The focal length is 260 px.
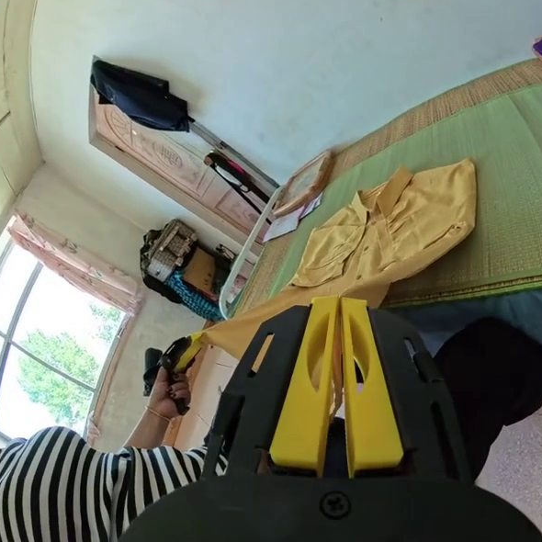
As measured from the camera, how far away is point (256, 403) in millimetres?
69

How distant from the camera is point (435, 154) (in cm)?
60.6

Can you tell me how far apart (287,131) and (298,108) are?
15.5cm

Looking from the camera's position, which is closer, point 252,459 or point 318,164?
point 252,459

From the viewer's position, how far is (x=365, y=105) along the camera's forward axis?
0.98m

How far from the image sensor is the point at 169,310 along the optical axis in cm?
297.6

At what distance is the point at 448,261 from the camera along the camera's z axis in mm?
396

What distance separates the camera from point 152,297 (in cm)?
292.2

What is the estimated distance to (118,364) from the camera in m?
2.62

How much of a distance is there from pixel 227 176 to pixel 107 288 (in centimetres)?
200.9

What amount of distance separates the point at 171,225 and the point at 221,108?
1.41 meters

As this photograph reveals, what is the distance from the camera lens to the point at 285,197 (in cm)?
138.9

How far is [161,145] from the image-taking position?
177.9 centimetres

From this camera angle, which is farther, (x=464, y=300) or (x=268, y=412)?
(x=464, y=300)

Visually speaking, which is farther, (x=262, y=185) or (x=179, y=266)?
(x=179, y=266)

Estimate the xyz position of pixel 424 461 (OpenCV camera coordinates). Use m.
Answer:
(0.035, 0.047, 0.044)

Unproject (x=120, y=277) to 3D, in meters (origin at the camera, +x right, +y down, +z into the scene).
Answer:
(-1.705, 0.030, 2.734)

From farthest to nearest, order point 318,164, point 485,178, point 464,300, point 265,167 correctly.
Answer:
1. point 265,167
2. point 318,164
3. point 485,178
4. point 464,300

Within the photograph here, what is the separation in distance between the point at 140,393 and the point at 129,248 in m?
1.63

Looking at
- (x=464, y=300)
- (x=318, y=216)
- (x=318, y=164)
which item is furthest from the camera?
(x=318, y=164)

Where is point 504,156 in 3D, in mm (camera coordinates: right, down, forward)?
(499, -288, 393)

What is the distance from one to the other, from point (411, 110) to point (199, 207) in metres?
1.90

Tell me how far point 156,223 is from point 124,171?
742mm
